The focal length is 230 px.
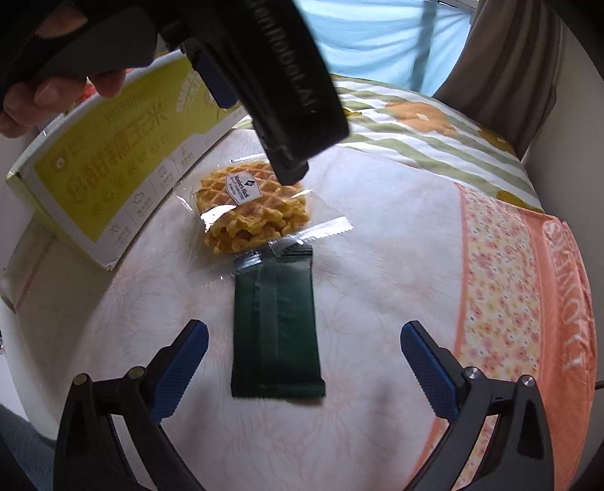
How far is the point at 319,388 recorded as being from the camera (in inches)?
4.39

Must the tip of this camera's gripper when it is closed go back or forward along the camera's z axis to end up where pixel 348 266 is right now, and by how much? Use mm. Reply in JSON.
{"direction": "forward", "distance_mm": 24}

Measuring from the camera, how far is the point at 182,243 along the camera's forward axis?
169 millimetres

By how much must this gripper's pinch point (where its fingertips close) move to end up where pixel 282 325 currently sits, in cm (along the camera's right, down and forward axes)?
(-1.3, 0.3, 0.1)

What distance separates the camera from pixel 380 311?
0.445ft

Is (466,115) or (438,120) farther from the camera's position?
(466,115)

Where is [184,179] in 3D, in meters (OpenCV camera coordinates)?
(-0.118, -0.078, 0.201)

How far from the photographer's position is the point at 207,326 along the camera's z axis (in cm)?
13.8

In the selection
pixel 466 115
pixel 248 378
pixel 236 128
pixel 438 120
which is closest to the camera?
pixel 248 378

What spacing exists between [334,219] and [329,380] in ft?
0.365

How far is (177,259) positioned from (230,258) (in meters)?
0.049

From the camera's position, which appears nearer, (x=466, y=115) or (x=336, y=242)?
(x=336, y=242)

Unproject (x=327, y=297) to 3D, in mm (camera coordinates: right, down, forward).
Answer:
(15, 24, 141)

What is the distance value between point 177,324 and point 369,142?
1.821 ft

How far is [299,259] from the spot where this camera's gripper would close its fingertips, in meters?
0.041

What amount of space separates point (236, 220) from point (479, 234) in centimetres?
21.2

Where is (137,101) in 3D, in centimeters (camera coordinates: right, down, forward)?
(-11.5, -10.9, 10.3)

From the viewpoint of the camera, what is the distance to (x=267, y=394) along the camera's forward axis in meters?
0.111

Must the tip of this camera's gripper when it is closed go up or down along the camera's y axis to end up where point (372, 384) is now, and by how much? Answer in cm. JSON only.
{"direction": "down", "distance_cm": 3.6}

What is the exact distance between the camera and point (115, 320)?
138 mm

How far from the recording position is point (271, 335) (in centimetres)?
12.7

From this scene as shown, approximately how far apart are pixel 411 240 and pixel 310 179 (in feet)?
0.315

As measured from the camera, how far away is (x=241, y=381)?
115 millimetres

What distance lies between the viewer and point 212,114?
0.193 m

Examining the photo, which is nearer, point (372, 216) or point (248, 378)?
point (248, 378)

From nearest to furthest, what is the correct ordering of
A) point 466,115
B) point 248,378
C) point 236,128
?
point 248,378 < point 236,128 < point 466,115

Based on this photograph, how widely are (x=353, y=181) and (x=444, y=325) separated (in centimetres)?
13.6
